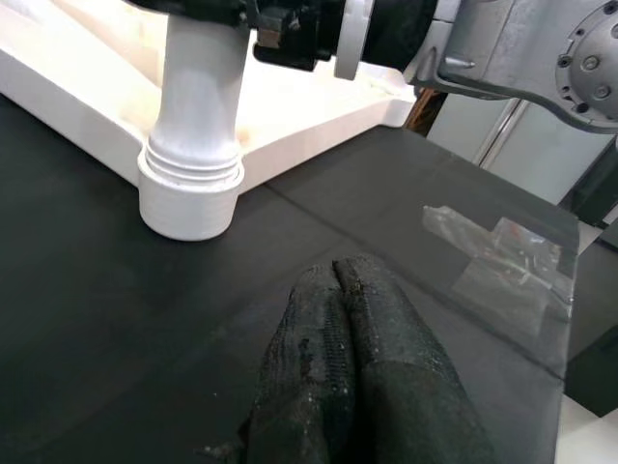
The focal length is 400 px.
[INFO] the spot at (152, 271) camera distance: 19.7 cm
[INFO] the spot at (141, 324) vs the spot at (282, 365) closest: The spot at (282, 365)
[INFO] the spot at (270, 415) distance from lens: 5.7 cm
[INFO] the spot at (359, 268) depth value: 8.3 cm
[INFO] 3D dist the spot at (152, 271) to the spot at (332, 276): 14.2 cm
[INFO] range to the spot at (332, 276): 8.3 cm
